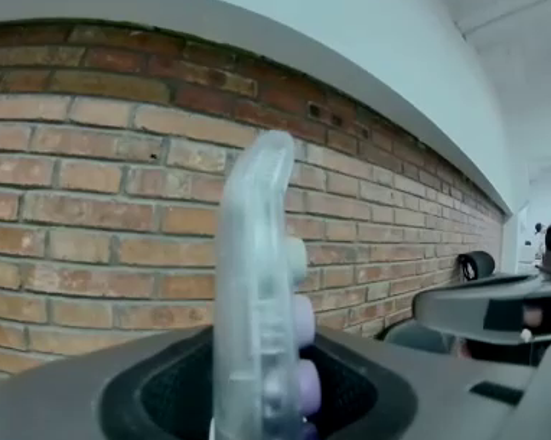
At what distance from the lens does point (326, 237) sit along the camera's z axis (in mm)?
508

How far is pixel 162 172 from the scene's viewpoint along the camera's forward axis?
33.4cm

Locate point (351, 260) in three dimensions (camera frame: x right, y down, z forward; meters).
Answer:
(0.197, 0.104, 0.549)

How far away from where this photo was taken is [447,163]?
91.9 centimetres

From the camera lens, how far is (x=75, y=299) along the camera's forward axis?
25.8 centimetres

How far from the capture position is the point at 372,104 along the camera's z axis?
0.522 metres

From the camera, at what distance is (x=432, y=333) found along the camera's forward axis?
0.661 meters

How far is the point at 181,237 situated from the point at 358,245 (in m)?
0.439

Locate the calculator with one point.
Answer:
(260, 345)

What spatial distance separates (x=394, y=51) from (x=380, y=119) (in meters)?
0.208

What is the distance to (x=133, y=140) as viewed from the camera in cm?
30.9

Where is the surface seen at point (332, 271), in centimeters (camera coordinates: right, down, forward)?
(13.9, 12.6, 51.7)

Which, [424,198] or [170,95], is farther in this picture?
[424,198]

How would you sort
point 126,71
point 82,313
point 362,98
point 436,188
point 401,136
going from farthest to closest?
1. point 436,188
2. point 401,136
3. point 362,98
4. point 126,71
5. point 82,313

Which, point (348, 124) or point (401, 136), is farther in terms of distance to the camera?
point (401, 136)

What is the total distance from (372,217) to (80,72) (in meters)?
0.749

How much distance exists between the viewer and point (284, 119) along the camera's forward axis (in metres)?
0.455

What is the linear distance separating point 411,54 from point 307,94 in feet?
1.346
